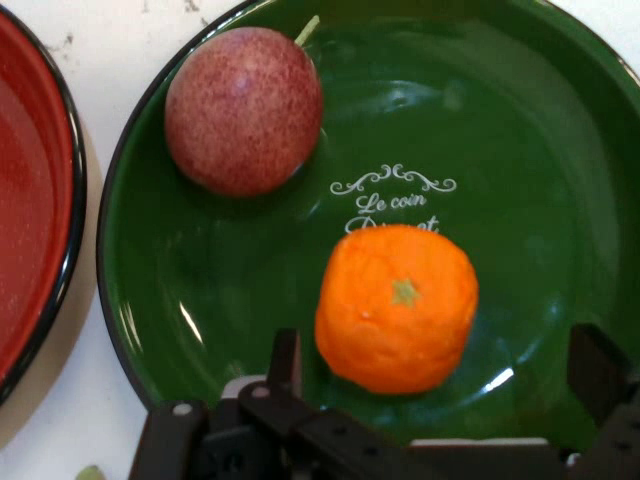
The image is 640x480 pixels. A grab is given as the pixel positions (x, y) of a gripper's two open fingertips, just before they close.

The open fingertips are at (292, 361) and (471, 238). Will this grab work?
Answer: Yes

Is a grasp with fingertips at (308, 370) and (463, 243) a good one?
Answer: Yes

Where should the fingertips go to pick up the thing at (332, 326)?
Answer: [[293, 308], [502, 323]]

